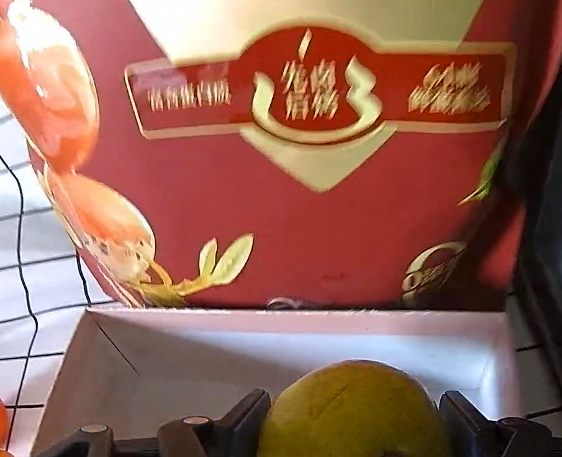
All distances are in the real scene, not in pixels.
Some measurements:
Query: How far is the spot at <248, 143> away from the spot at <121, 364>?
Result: 5.9 inches
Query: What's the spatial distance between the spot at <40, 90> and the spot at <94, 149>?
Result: 1.4 inches
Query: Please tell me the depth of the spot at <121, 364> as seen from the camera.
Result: 9.1 inches
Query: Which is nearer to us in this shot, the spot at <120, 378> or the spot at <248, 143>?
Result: The spot at <248, 143>
